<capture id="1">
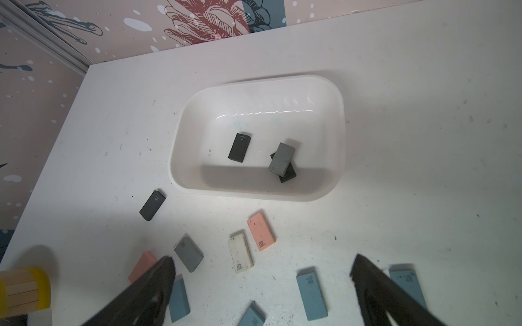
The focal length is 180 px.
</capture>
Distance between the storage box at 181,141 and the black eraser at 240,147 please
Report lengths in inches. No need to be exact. 4 in
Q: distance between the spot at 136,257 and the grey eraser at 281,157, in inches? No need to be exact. 12 in
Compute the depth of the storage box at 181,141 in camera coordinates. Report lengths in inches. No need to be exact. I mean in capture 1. 12 in
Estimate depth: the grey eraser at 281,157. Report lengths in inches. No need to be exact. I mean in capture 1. 11 in
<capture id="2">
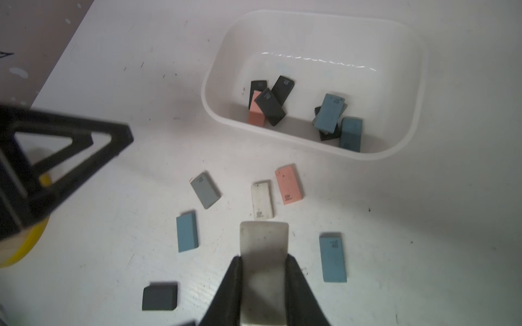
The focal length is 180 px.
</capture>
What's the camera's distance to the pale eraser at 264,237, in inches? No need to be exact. 4 in
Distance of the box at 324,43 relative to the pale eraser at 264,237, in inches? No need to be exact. 11 in
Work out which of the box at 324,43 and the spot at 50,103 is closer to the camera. the box at 324,43
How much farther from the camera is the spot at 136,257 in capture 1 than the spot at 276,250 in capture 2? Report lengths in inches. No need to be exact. 9 in
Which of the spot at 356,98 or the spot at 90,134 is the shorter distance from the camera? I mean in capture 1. the spot at 356,98
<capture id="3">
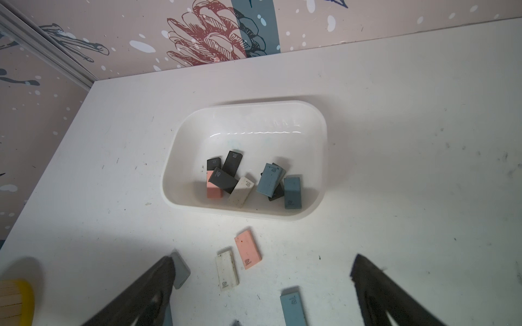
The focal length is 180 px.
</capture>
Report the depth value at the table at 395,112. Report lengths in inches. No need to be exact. 12 in
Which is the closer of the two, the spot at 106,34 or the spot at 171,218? the spot at 171,218
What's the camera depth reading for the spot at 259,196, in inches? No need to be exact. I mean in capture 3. 12 in
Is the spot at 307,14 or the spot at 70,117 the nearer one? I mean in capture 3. the spot at 307,14
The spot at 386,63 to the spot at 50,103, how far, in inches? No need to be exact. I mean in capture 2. 25 in
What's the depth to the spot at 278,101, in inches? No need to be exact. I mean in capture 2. 11 in
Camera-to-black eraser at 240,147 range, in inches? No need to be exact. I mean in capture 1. 12 in
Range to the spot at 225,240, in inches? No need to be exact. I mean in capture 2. 10 in
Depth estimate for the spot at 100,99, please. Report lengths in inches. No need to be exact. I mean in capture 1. 19 in
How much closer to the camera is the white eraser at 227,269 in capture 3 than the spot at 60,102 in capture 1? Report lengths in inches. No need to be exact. 11 in
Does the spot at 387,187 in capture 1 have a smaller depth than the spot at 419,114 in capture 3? yep
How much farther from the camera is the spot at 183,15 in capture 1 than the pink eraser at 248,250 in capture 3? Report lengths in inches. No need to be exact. 6 in
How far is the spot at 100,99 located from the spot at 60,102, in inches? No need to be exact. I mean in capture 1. 7 in
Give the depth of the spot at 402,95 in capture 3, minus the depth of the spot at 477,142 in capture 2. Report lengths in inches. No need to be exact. 3 in
